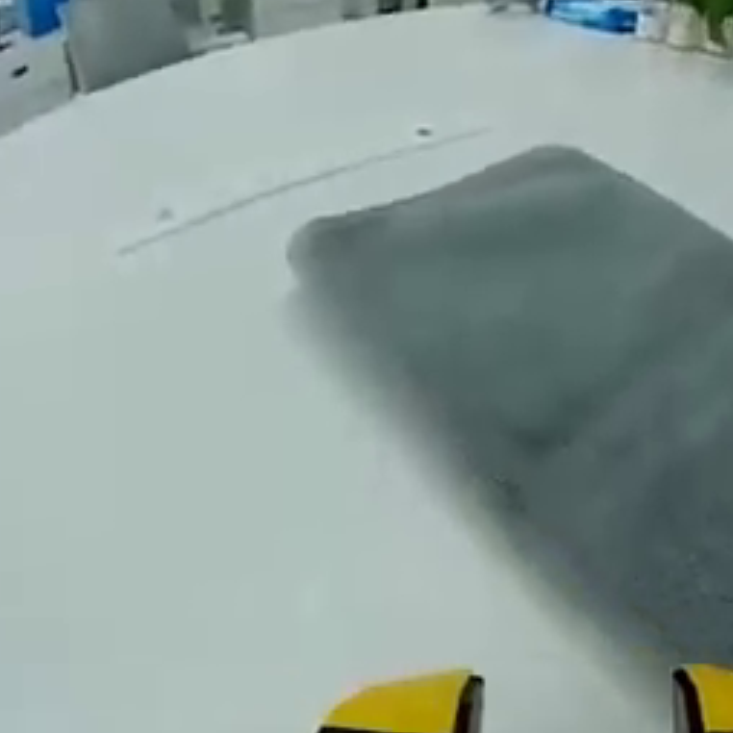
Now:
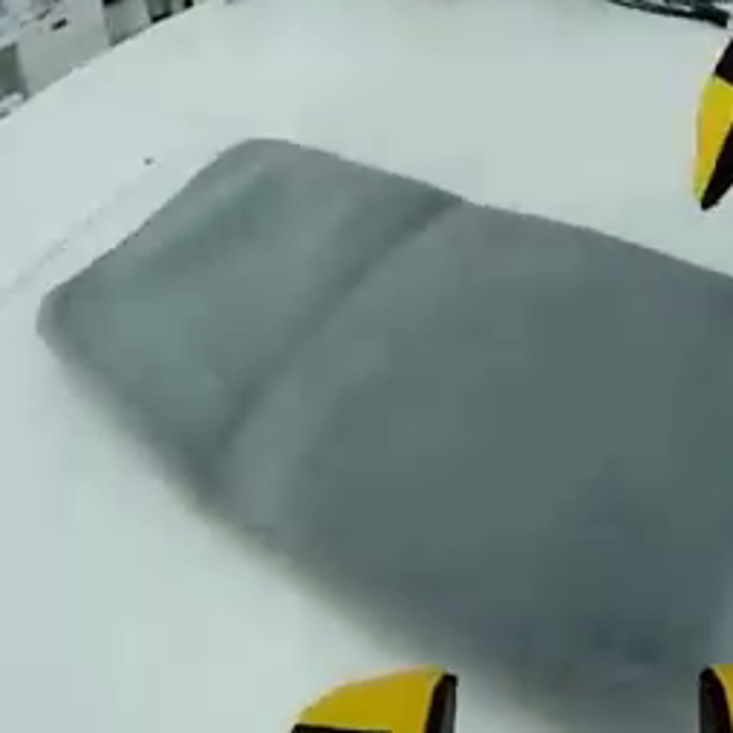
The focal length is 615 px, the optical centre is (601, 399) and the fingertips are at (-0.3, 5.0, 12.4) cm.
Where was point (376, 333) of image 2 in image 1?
[720, 389]
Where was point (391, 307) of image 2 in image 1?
[732, 367]
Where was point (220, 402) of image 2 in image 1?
[538, 404]
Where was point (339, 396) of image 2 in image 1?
[682, 446]
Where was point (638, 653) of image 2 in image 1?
out of view
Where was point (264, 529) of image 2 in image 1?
[576, 549]
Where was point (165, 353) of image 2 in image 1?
[462, 330]
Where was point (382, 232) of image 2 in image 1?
[718, 288]
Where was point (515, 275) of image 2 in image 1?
out of view
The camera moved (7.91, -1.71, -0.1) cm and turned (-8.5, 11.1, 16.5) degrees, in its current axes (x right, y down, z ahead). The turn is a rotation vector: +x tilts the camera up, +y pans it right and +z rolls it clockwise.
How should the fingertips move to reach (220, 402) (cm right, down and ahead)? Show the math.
In image 1: (538, 404)
Lens distortion: too large to triangulate
Depth by eye ≈ 20.2 cm
Right of the camera ≈ -14.5 cm
Down from the camera ≈ 0.1 cm
From the fingertips = (right, down, depth) - fingertips = (-14.5, 0.1, 20.2) - (-0.3, 5.0, 12.4) = (-14.2, -4.9, 7.8) cm
Would closing now pinch that exact spot? no
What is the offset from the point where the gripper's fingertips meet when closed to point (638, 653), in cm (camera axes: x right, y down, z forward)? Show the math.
In image 1: out of view, so can't triangulate
Depth by eye ≈ 15.9 cm
Right of the camera ≈ 1.0 cm
Down from the camera ≈ 7.0 cm
From the fingertips = (right, down, depth) - fingertips = (1.0, 7.0, 15.9) - (-0.3, 5.0, 12.4) = (1.3, 2.0, 3.5) cm
Would closing now pinch that exact spot? no
